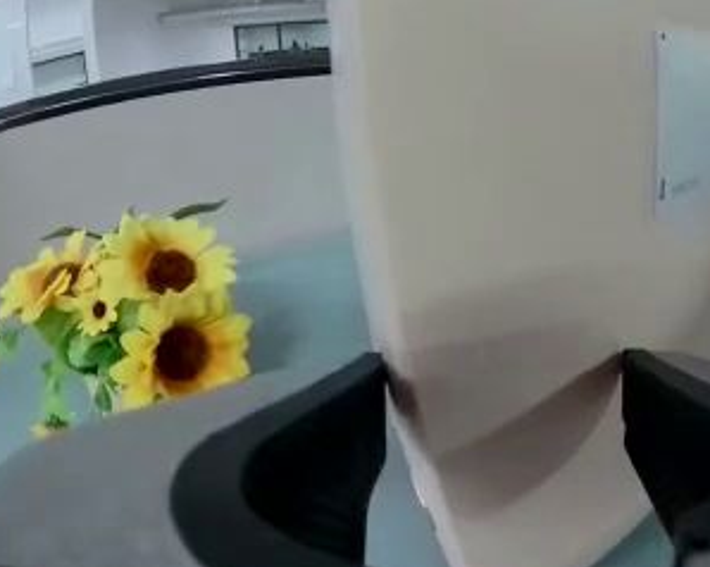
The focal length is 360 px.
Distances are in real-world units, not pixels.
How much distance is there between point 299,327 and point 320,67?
1.094 feet

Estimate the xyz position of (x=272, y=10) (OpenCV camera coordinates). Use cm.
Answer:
(-181.4, -452.1, 541.0)

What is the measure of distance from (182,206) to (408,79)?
21.18 inches

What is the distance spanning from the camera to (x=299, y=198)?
543 mm

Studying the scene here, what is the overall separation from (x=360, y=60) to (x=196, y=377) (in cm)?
25.4

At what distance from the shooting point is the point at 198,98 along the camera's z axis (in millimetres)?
442

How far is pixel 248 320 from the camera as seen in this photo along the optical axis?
10.97 inches

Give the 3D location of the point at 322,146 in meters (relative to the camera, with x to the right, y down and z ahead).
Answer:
(-0.053, -0.189, 0.504)

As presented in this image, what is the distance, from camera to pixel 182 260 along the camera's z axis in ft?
0.913

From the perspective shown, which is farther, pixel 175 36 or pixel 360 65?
pixel 175 36

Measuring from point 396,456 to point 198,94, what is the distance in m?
0.457

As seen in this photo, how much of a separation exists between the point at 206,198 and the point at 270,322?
8.45 inches

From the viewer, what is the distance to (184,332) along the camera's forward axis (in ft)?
0.826

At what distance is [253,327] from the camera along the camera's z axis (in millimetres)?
423

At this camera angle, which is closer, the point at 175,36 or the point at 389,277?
the point at 389,277

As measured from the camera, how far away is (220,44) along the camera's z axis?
5808 millimetres

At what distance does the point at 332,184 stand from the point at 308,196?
1.53 inches

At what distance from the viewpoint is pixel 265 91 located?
44.9 cm

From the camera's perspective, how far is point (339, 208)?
0.563 m

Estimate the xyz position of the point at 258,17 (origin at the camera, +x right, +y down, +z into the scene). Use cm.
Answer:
(-205.1, -438.3, 547.2)
